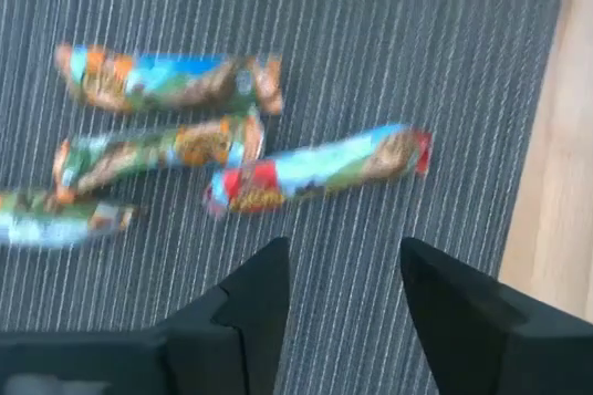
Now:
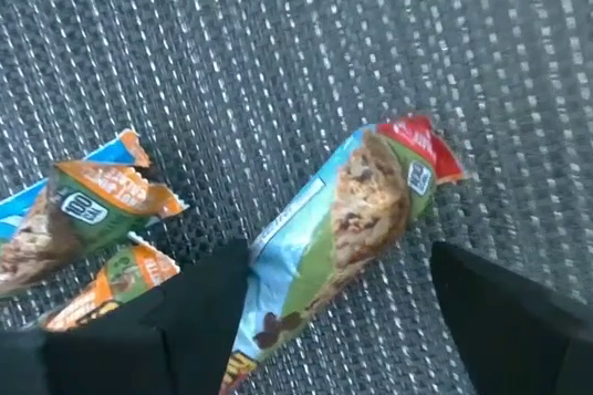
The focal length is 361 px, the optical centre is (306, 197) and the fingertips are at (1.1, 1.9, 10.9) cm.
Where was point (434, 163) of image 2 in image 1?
[420, 157]
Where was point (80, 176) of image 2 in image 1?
[250, 62]
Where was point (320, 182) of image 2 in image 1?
[368, 138]
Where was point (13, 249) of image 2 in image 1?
[196, 84]
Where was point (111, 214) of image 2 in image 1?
[250, 90]
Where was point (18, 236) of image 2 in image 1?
[203, 78]
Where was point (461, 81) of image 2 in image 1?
[441, 121]
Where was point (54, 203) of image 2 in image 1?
[232, 68]
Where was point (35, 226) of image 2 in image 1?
[216, 78]
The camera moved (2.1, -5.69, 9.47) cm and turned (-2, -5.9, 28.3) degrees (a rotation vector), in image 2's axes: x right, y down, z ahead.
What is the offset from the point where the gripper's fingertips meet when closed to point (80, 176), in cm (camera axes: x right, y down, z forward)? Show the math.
In image 1: (250, 62)
Lens distortion: small
Corrected for the turn = (250, 62) rotated by (2, 5.9, -28.3) degrees = (226, 84)
Parallax in x = 226 - 80 = 146 px
Pixels from centre = 226 - 306 = -80 px
Depth = (focal length × move right - pixels from centre × move ahead) / parallax = (361 × 2.1 - (-80) × 9.47) / 146 = (758.1 - (-757.6)) / 146 = 1515.7 / 146 = 10.4 cm
Right of the camera = (x - centre x) × depth / focal length = (80 - 306) × 10.4 / 361 = -6.5 cm
Down from the camera = (y - centre y) × depth / focal length = (176 - 197) × 10.4 / 361 = -0.6 cm
From the fingertips = (right, down, depth) - fingertips = (-6.5, -0.6, 10.4) - (1.1, 1.9, 10.9) = (-7.6, -2.5, -0.5) cm
Is that point where the fingertips would close? no
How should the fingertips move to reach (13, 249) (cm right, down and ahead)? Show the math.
In image 1: (196, 84)
Lens distortion: small
Corrected for the turn = (196, 84) rotated by (2, 5.9, -28.3) degrees = (191, 130)
Parallax in x = 191 - 13 = 178 px
Pixels from centre = 191 - 306 = -115 px
Depth = (focal length × move right - pixels from centre × move ahead) / parallax = (361 × 2.1 - (-115) × 9.47) / 178 = (758.1 - (-1089.05)) / 178 = 1847.15 / 178 = 10.4 cm
Right of the camera ≈ -8.6 cm
Down from the camera ≈ 1.5 cm
From the fingertips = (right, down, depth) - fingertips = (-8.6, 1.5, 10.4) - (1.1, 1.9, 10.9) = (-9.7, -0.4, -0.5) cm
Is that point where the fingertips would close? no
